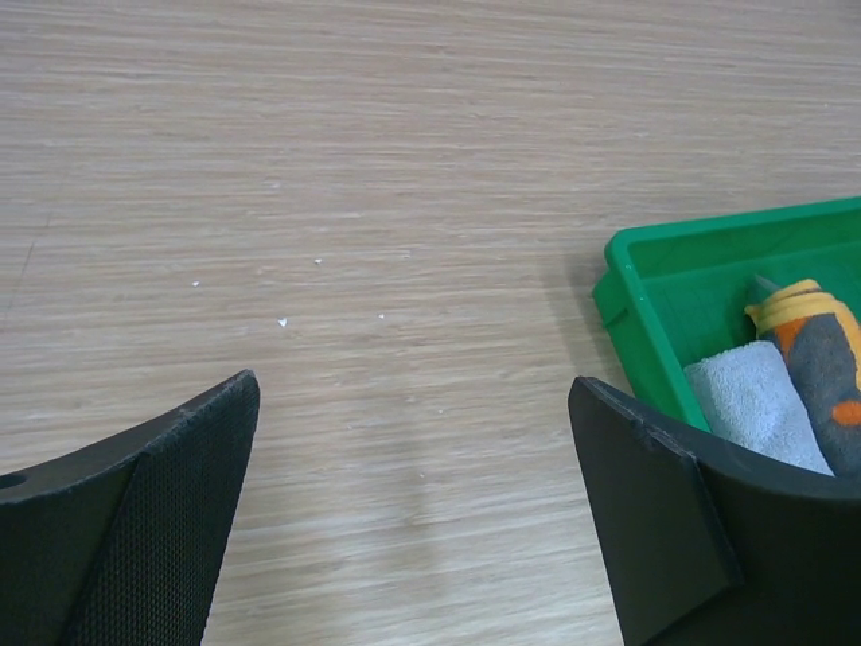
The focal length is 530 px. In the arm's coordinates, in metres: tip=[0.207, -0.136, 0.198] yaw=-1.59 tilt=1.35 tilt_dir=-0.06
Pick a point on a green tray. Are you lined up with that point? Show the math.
Green tray: pixel (670, 296)
Spot straight below the gripper: (366, 497)
Offset right in the picture ≈ 0.231 m
Offset up in the picture ≈ 0.155 m
Picture right, in the arm's axes = (cos(yaw), sin(yaw)) = (cos(-1.59), sin(-1.59)) = (-0.019, -1.000)
Picture up, in the arm's axes = (-sin(yaw), cos(yaw)) = (1.000, -0.019)
Move = offset right × picture right + offset up × picture up = 0.231 × (-0.019, -1.000) + 0.155 × (1.000, -0.019) = (0.151, -0.234) m
Target = tip + move = (0.207, -0.136) + (0.151, -0.234) = (0.358, -0.370) m
Length of the move = √(0.151² + (-0.234)²) = 0.278 m
Lined up (within 0.02 m)? 0.278 ≥ 0.02, so no
